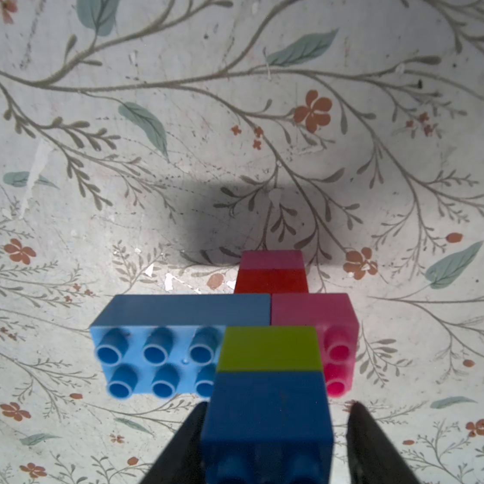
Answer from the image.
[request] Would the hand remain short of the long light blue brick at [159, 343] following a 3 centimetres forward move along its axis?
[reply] no
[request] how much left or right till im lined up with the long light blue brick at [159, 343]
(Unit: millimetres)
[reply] left: 44 millimetres
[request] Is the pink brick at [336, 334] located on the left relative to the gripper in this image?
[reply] no
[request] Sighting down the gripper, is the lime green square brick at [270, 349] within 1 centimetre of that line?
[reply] no
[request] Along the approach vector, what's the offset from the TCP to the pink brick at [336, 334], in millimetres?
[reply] ~17 millimetres
